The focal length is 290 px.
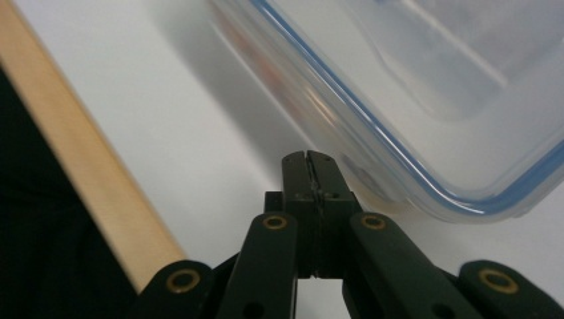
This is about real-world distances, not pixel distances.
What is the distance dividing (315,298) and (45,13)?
26.6 centimetres

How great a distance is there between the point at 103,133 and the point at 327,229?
16.2 cm

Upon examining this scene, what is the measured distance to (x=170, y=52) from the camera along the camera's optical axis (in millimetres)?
198

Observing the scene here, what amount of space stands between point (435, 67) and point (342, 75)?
0.217 ft

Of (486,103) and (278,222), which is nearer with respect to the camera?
(278,222)

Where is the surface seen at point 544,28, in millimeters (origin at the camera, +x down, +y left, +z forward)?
(-94, -189, 207)

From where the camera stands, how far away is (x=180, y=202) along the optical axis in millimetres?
163

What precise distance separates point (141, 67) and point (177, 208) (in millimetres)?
102

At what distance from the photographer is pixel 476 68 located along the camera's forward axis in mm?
198

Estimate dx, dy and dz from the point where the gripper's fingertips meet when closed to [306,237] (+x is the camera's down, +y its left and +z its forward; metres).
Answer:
(0.015, 0.002, -0.033)

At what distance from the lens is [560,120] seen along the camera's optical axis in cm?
18.6

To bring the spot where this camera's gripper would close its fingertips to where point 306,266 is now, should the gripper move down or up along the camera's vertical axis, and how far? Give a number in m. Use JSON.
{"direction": "down", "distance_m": 0.023}

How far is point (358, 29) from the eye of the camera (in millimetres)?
207

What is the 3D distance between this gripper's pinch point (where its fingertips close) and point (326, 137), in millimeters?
70

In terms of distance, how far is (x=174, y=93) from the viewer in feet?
0.62

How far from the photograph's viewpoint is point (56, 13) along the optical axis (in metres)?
0.21

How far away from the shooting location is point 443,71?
19.8cm

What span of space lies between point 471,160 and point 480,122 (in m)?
0.03

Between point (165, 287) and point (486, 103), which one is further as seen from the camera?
point (486, 103)

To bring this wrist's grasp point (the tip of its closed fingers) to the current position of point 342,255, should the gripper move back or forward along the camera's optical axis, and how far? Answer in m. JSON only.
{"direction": "back", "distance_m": 0.035}

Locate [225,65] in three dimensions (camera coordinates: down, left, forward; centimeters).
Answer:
(-6.3, 3.8, 19.5)

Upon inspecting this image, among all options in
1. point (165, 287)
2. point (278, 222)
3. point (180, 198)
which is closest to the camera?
point (165, 287)

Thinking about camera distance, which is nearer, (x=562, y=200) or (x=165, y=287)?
(x=165, y=287)

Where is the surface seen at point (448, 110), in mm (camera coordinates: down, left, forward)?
(-32, -110, 189)

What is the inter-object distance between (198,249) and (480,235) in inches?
6.23

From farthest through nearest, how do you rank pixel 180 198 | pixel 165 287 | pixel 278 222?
pixel 180 198
pixel 278 222
pixel 165 287

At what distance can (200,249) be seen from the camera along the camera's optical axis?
0.15 metres
